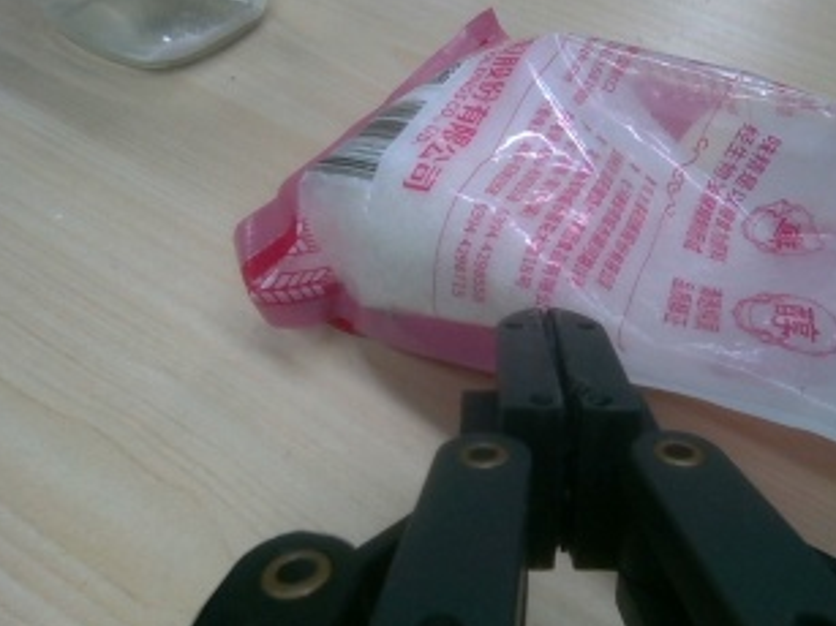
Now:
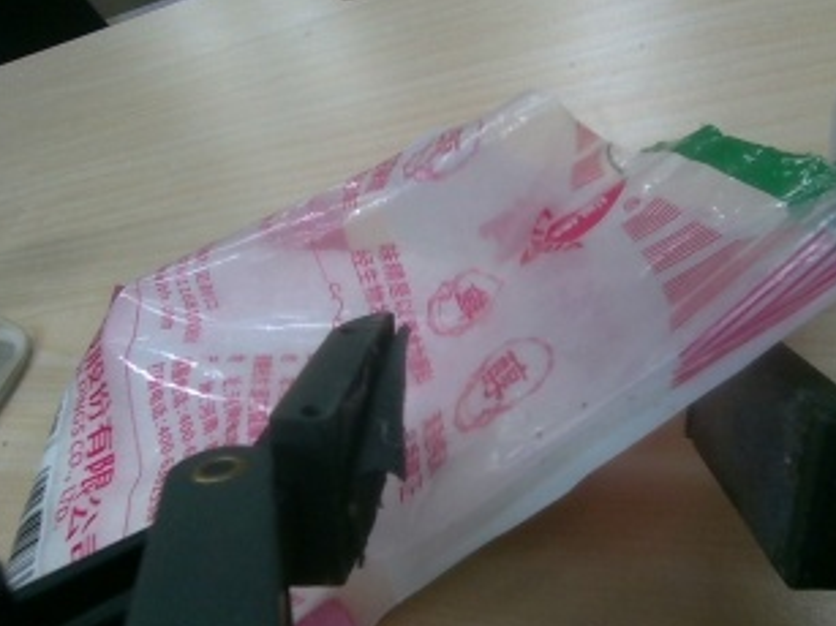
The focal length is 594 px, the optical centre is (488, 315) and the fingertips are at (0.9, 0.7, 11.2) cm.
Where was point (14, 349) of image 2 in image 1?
[253, 6]
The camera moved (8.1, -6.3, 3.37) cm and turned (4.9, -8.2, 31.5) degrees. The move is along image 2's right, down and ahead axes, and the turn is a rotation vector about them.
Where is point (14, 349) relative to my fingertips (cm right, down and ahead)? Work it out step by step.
Same point in image 1: (253, 6)
Lens distortion: small
Corrected for the turn = (253, 6) rotated by (-4.9, 8.2, -31.5) degrees = (247, 211)
Disparity in x = 247 - 14 = 233 px
Pixels from centre = 247 - 488 = -241 px
Depth = (focal length · move right - pixels from centre · move ahead) / disparity = (594 · 8.1 - (-241) · 3.37) / 233 = (4811.4 - (-812.17)) / 233 = 5623.57 / 233 = 24.1 cm
Right of the camera ≈ -19.5 cm
Down from the camera ≈ 1.4 cm
From the fingertips = (right, down, depth) - fingertips = (-19.5, 1.4, 24.1) - (0.9, 0.7, 11.2) = (-20.4, 0.7, 12.9) cm
Between the fingers? no
